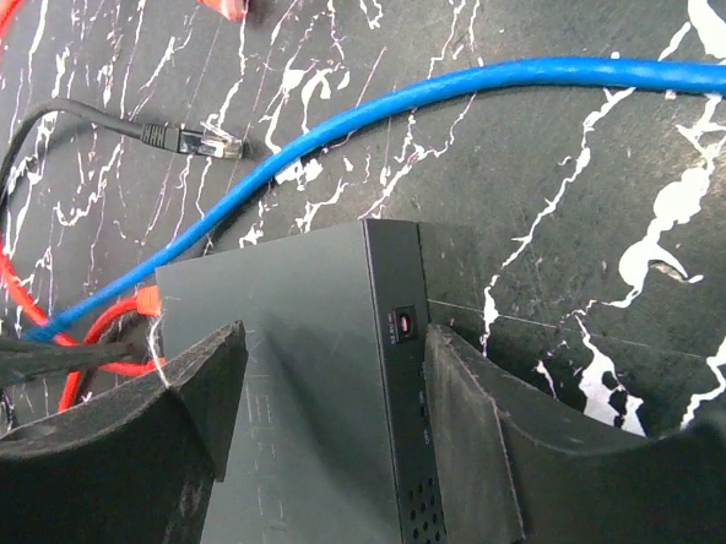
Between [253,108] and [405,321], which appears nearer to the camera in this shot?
[405,321]

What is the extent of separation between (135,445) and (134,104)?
0.213 metres

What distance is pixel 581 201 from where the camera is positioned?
0.420 feet

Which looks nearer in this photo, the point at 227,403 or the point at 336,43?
the point at 227,403

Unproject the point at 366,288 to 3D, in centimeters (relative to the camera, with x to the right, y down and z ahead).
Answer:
(0.1, 0.4, 13.6)

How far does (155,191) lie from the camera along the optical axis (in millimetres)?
240

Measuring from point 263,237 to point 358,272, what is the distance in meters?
0.071

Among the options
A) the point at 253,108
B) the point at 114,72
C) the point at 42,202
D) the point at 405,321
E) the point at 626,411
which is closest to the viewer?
the point at 626,411

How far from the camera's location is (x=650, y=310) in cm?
12.0

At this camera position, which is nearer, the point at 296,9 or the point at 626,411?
the point at 626,411

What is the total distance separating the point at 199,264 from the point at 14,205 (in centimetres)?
24.0

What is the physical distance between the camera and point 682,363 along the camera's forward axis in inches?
4.58

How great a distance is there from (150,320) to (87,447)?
0.192 metres

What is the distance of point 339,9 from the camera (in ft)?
0.561

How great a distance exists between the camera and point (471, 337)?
0.483 feet

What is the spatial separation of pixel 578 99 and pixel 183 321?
0.142m

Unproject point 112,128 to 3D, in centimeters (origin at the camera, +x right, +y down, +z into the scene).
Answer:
(-10.5, -6.0, 22.0)

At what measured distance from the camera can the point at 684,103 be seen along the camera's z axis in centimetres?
11.4

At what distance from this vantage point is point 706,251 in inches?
4.44

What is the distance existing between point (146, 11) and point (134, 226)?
0.098 m

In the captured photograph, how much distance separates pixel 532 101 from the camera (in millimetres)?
134

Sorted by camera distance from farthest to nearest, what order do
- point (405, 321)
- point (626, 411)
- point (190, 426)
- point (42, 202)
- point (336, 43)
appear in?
point (42, 202) > point (336, 43) > point (405, 321) > point (626, 411) > point (190, 426)

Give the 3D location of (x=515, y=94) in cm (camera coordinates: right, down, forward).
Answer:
(3.9, -4.6, 13.7)
